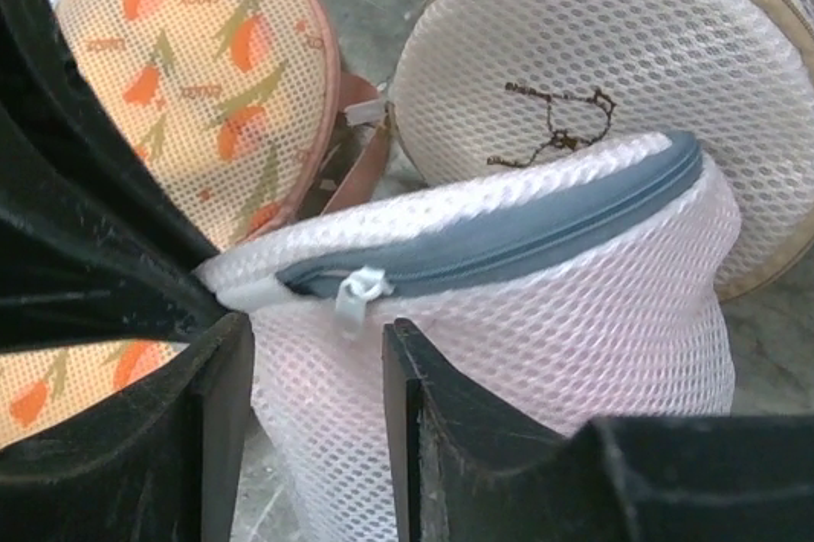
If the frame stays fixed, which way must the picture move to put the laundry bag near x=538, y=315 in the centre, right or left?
Left
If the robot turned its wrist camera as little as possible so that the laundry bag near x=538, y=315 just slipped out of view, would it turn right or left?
Left
